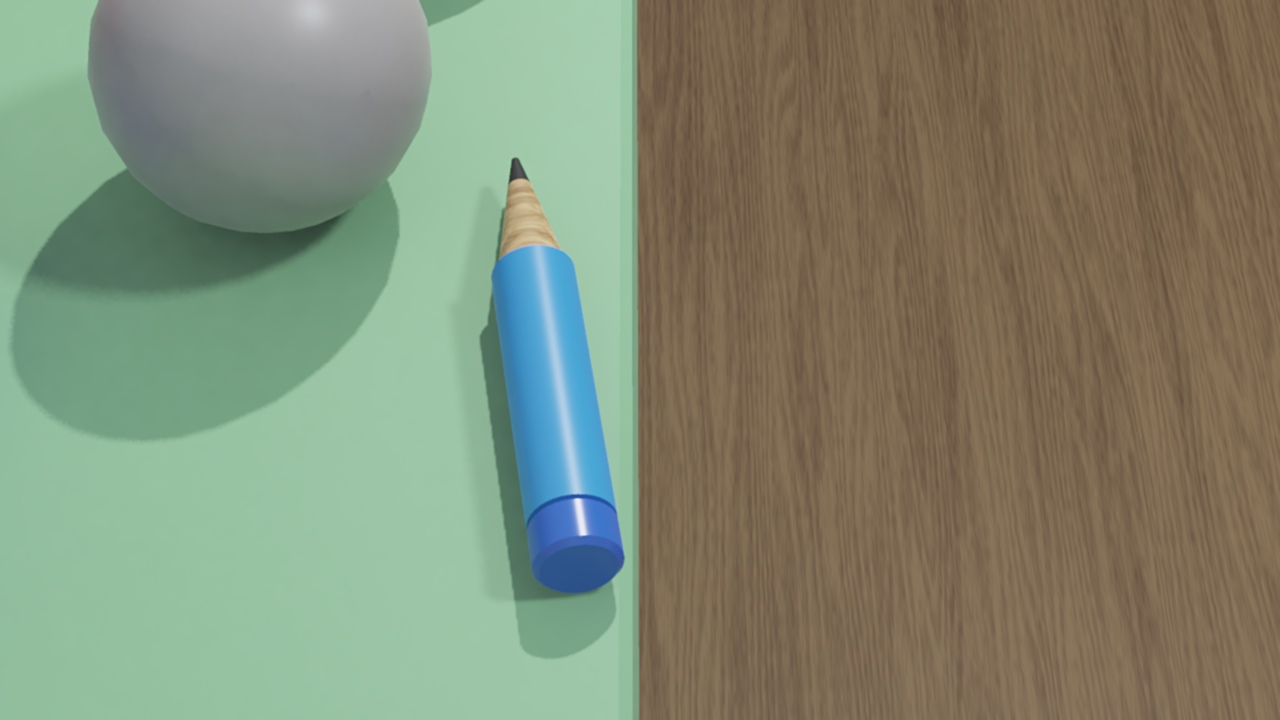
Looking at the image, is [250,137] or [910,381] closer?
[250,137]

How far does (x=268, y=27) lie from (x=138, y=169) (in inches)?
1.40

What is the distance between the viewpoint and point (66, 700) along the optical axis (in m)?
0.364

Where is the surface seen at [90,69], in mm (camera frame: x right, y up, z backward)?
(-90, 47, -402)

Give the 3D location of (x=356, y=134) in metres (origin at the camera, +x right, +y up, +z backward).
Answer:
(-0.045, 0.036, -0.394)

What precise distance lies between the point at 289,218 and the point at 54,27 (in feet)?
0.290

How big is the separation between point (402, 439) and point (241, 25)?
2.75 inches

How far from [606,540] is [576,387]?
0.029m

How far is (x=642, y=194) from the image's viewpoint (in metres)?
1.302

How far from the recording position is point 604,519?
0.367 m

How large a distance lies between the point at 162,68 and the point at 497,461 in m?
0.081

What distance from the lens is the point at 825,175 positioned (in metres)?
1.306

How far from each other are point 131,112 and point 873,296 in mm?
880

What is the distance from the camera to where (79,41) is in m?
0.460

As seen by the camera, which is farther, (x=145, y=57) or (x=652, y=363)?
(x=652, y=363)

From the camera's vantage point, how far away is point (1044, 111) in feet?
4.370

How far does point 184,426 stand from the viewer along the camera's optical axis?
0.398 m

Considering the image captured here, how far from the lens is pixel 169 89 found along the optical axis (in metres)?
0.386

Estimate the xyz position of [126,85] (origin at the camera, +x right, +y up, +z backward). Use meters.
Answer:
(-0.081, 0.044, -0.391)

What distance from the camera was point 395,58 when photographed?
0.396m
